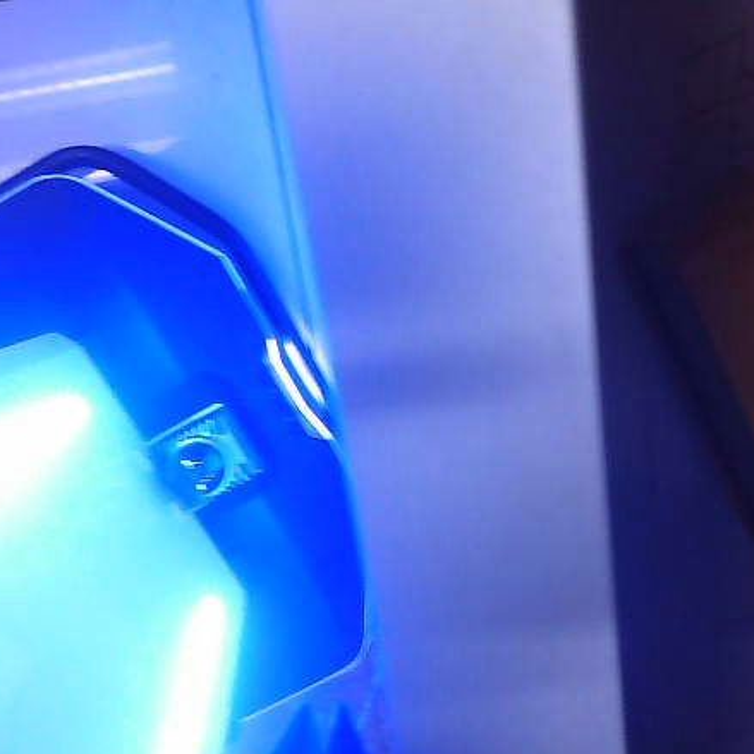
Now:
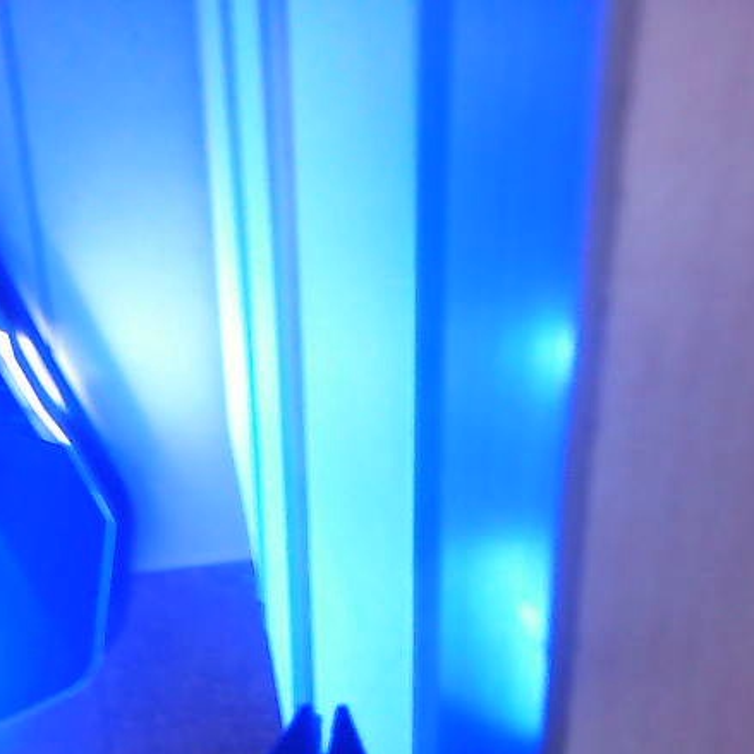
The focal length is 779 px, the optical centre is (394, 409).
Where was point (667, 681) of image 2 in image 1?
out of view
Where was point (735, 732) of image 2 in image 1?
out of view
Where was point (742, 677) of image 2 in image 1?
out of view
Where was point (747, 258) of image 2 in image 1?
out of view
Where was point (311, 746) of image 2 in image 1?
on the gripper
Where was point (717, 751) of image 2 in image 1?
out of view
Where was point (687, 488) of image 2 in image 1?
out of view
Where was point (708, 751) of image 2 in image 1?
out of view
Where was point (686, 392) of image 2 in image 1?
out of view
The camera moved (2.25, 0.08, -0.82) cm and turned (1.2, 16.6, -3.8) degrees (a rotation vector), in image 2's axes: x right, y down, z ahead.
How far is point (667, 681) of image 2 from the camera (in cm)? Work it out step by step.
Same point in image 1: out of view, so can't triangulate
Depth by eye ≈ 5.9 cm
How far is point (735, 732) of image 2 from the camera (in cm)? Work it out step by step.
Same point in image 1: out of view, so can't triangulate
Depth by eye ≈ 6.2 cm
